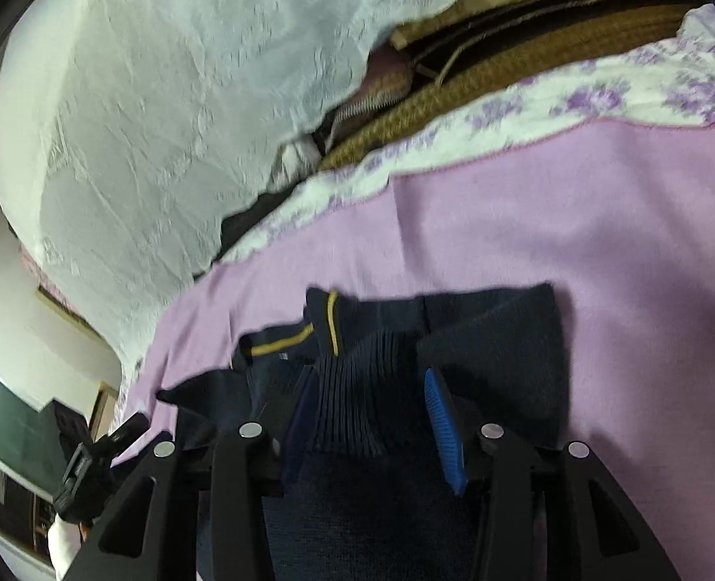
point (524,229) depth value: 11.5 centimetres.
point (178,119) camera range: 35.7 centimetres.
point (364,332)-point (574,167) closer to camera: Point (574,167).
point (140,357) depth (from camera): 82.7 centimetres.
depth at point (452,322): 13.0 centimetres.
